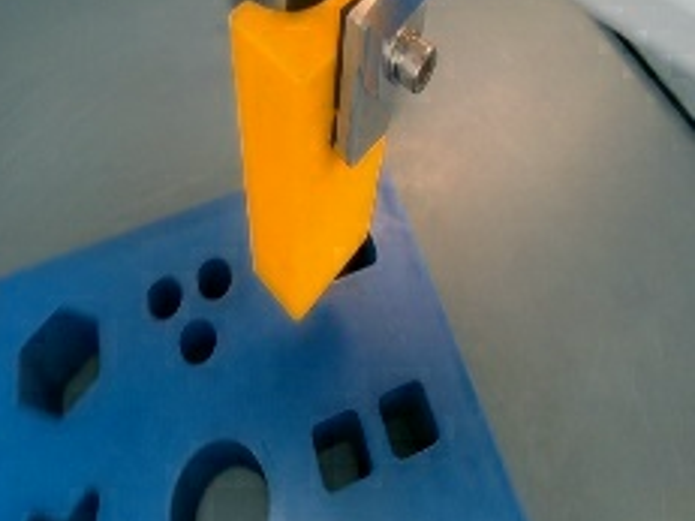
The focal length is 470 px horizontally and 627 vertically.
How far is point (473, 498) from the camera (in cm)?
20.2
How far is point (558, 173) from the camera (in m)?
0.333
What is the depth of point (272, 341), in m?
0.234
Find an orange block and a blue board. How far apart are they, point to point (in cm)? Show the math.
Orange block: pixel (308, 212), depth ≈ 15.9 cm
Blue board: pixel (112, 380), depth ≈ 22.7 cm
Difference across the image ≈ 11.2 cm
Depth difference = 22.7 - 15.9 = 6.8 cm
Total distance = √(difference across the image² + depth difference²) = √(11.2² + 6.8²) = 13.1 cm
